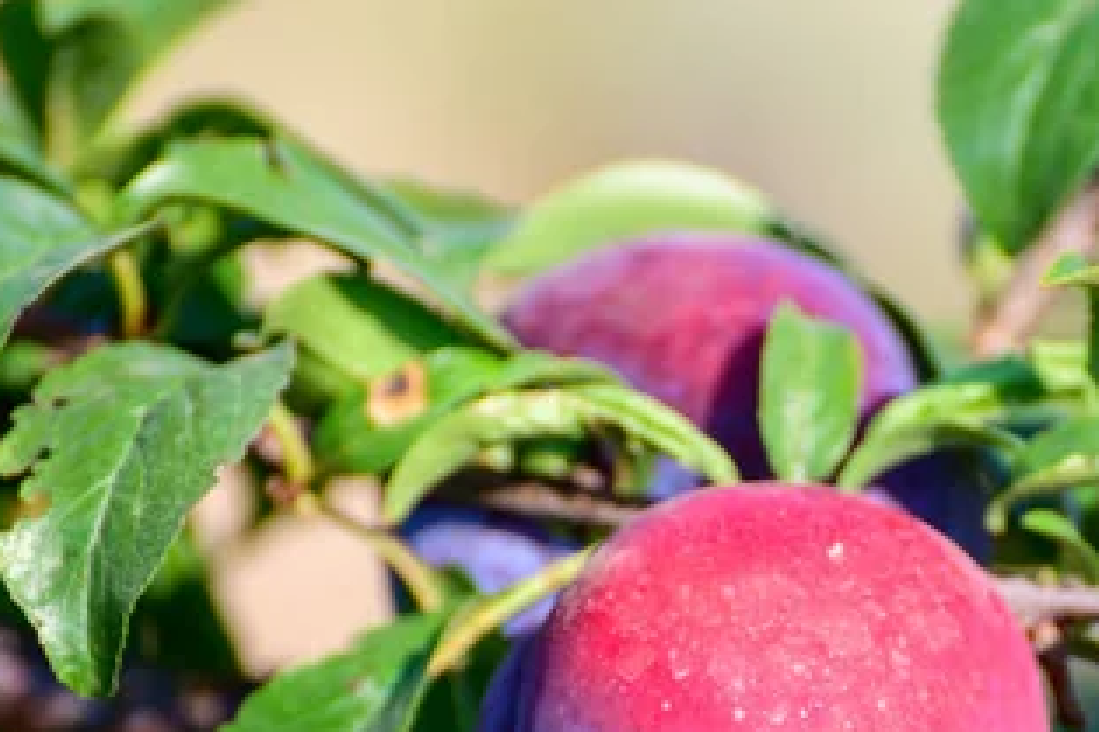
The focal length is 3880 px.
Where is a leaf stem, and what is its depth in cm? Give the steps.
Pixel: (505, 611)
Endpoints: (428, 670), (596, 548)
Size in the image = sqrt((596 - 428)^2 + (670 - 548)^2) = 208 px
Physical size ≈ 1.8 cm
Distance from the camera = focal length * physical size / size in the image = 3880 * 1.8 / 208 = 33.6 cm
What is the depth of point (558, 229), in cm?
38.8
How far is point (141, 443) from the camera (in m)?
0.314
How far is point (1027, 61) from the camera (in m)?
0.371
